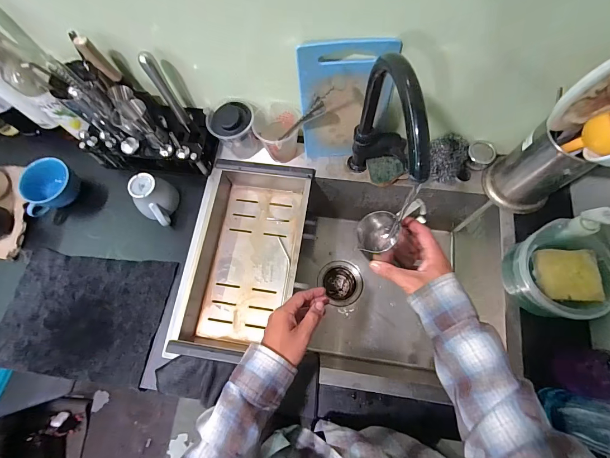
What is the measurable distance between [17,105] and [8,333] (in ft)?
1.417

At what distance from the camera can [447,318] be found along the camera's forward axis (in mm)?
391

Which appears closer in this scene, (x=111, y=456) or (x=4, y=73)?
(x=4, y=73)

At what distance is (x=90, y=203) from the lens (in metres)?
0.657

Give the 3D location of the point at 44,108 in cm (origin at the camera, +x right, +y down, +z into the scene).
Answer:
(-49.0, -22.6, 59.2)

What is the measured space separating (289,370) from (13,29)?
2.255 feet

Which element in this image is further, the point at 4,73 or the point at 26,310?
the point at 26,310

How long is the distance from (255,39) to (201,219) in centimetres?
46.0

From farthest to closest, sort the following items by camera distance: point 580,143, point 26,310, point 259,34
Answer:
point 259,34, point 26,310, point 580,143

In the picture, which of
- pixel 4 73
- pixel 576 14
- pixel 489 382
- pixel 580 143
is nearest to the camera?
pixel 489 382

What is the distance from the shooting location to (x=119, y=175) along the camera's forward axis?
0.679 metres

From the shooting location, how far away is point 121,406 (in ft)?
4.566

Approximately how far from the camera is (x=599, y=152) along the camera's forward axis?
1.379ft

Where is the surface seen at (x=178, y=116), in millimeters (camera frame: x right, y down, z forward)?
(-242, -215, 602)

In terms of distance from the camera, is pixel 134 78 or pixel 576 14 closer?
pixel 576 14

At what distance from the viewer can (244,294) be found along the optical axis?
0.622 meters

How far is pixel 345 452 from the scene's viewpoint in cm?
39.8

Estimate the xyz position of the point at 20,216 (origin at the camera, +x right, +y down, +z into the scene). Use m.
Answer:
(-0.585, -0.025, 0.648)

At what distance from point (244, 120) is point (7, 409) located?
1.441m

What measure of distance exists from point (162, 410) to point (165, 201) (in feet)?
3.812

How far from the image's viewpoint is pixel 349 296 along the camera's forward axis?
77.4cm

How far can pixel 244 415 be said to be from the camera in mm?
378

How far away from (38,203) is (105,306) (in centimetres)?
25.3
